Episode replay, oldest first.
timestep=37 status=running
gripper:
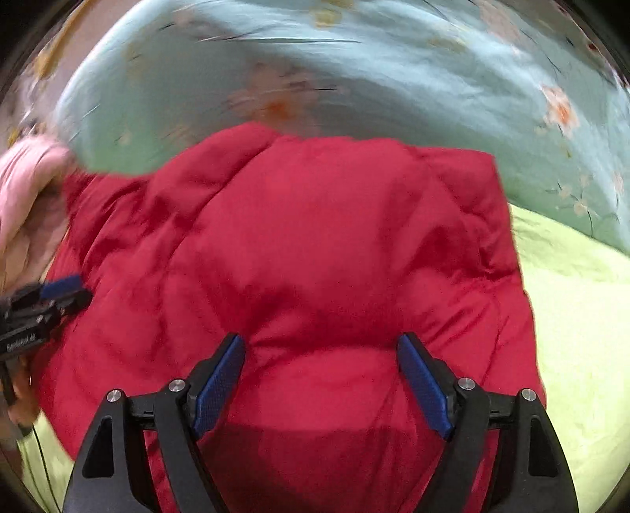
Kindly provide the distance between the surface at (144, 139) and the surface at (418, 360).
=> 16.8 in
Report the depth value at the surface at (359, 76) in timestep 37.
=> 6.0 in
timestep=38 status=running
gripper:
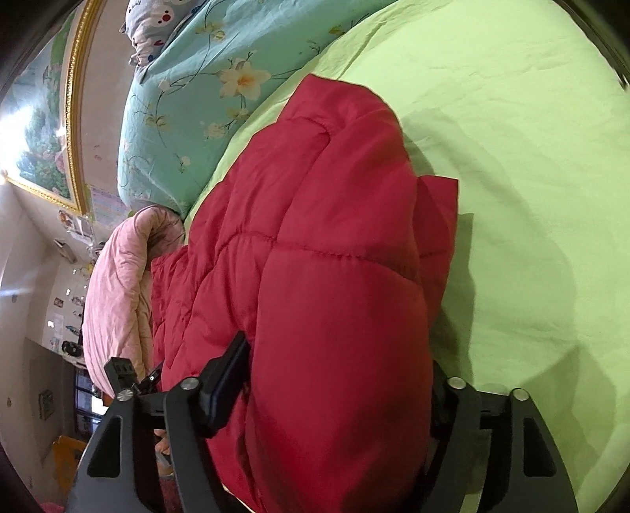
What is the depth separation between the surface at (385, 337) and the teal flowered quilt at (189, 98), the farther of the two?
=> 11.1 in
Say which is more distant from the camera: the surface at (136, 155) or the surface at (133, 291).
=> The surface at (133, 291)
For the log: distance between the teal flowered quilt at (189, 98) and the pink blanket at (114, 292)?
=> 20.8 in
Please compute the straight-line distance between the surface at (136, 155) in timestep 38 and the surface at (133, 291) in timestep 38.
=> 14.4 in
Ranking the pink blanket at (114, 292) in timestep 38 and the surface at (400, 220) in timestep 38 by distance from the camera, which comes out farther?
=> The pink blanket at (114, 292) in timestep 38
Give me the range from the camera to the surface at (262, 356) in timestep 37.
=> 4.4 in
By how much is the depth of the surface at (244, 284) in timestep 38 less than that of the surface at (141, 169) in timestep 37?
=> 8.3 in
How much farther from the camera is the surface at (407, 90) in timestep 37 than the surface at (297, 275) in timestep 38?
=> 2.9 in
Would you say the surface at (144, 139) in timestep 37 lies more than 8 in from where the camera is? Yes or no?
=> Yes
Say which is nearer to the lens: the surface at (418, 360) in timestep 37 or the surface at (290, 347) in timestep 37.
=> The surface at (418, 360) in timestep 37
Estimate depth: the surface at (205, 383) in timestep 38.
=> 2.7 in
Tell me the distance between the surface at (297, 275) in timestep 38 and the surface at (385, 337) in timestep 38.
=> 1.3 in
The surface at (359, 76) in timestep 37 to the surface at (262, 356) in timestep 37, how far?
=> 8.6 in
